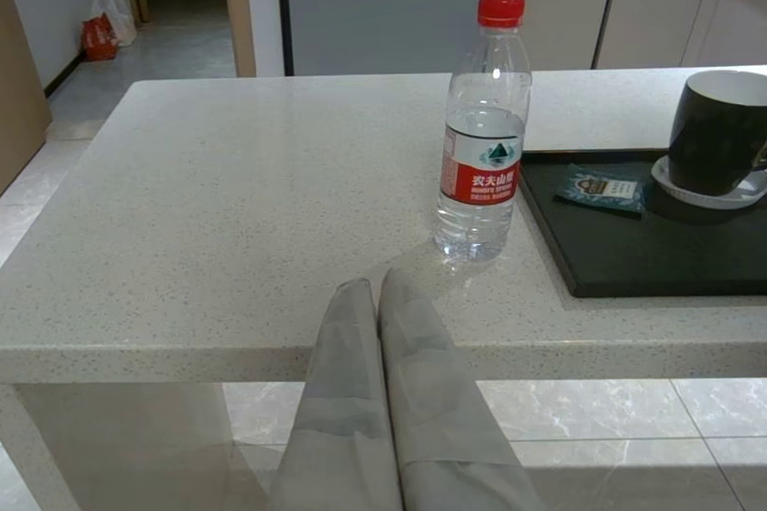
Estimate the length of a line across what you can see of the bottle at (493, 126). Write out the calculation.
Real size ≈ 5.9 cm
Opposite edges: (446, 120), (524, 130)
Size in the image = √((524 - 446)² + (130 - 120)²) = 79 px
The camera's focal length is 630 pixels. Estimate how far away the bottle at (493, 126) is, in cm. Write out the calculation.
Depth = focal length · real size / size in the image = 630 · 5.9 / 79 = 47.1 cm
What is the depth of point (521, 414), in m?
1.536
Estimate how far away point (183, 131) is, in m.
0.788
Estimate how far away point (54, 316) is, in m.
0.502
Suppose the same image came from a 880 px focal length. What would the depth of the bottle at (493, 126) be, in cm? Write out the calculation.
Depth = focal length · real size / size in the image = 880 · 5.9 / 79 = 65.7 cm
